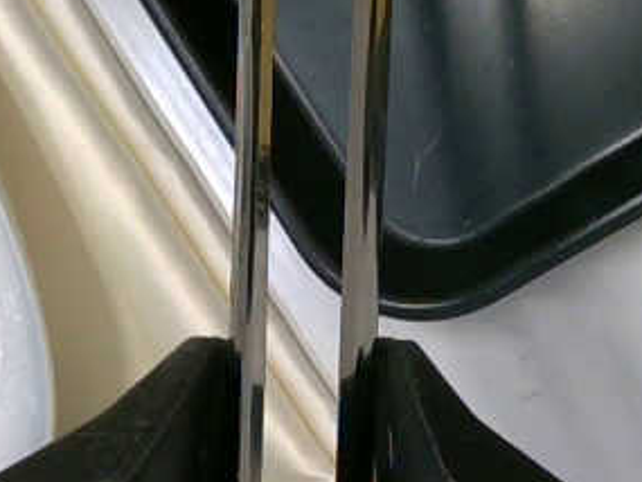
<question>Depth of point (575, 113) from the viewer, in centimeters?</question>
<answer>approximately 23.0cm</answer>
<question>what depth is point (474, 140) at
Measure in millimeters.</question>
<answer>approximately 241mm</answer>
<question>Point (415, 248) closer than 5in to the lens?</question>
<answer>no</answer>
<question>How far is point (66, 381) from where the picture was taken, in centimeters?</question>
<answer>approximately 28.1cm</answer>
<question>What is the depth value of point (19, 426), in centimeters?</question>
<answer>approximately 28.8cm</answer>
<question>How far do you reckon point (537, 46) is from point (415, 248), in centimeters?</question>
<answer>approximately 6.4cm</answer>
